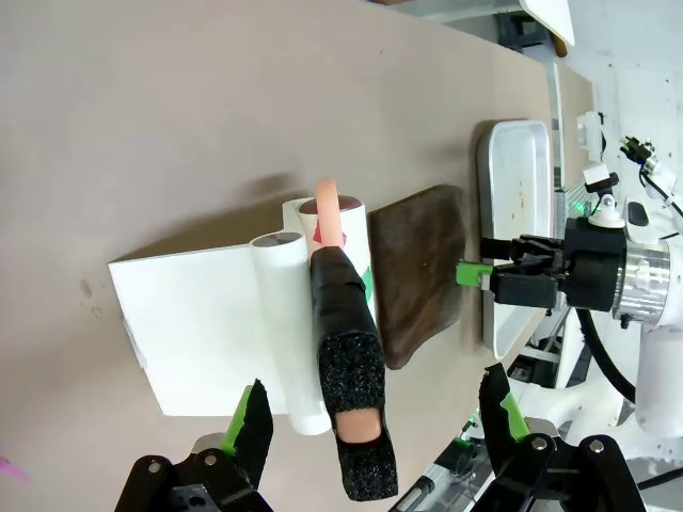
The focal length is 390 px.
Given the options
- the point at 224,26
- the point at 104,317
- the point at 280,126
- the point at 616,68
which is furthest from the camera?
the point at 616,68

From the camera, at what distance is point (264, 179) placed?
25.2 centimetres

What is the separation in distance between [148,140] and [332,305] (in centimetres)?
14.6

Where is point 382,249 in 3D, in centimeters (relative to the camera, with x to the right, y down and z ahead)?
(3.6, -1.1, 34.4)

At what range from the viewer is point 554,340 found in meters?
2.021

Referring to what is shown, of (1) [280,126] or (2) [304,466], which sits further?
(2) [304,466]

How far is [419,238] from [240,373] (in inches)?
9.38

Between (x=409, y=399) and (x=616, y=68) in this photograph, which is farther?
(x=616, y=68)

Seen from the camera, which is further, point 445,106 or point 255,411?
point 445,106

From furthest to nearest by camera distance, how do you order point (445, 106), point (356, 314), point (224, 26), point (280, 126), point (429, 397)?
point (429, 397), point (445, 106), point (280, 126), point (224, 26), point (356, 314)

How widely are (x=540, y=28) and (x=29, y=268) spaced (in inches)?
134.27

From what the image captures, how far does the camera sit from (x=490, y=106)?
0.491m

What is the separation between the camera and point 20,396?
14.9 centimetres

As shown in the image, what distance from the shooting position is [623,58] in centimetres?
227.3

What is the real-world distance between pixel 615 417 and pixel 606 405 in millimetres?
42

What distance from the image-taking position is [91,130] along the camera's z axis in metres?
0.166

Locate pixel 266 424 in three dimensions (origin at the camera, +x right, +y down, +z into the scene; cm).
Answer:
(-2.8, 6.0, 13.3)

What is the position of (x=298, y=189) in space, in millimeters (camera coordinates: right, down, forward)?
(-32, -52, 275)

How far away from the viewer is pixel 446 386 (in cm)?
50.4

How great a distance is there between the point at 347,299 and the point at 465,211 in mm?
362

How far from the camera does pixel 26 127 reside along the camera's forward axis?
138mm

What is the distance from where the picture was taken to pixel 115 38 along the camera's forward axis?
162mm

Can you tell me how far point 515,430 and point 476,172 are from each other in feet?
1.419
